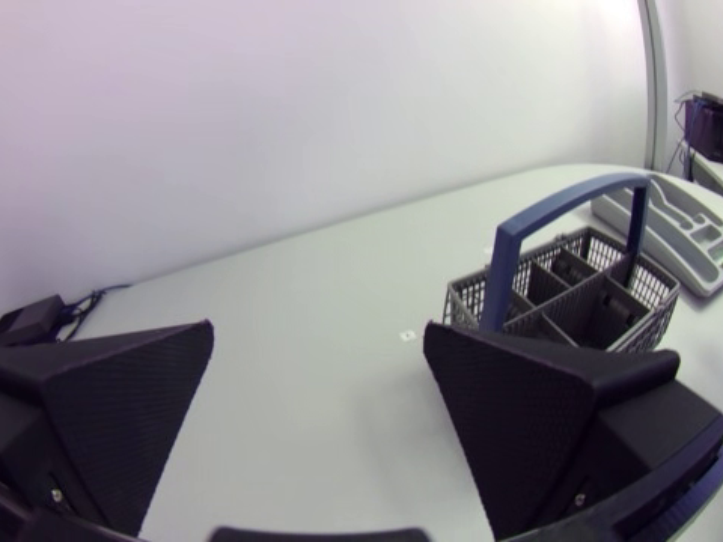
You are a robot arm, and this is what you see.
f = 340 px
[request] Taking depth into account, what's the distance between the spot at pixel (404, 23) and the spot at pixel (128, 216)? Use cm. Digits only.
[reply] 71.0
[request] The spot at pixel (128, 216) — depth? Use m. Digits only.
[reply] 0.583
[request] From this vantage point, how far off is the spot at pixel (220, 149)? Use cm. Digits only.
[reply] 59.0
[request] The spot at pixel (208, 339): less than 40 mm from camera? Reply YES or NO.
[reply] NO
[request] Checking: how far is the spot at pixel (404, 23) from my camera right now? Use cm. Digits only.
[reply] 57.1
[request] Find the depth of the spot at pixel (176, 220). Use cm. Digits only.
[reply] 62.6
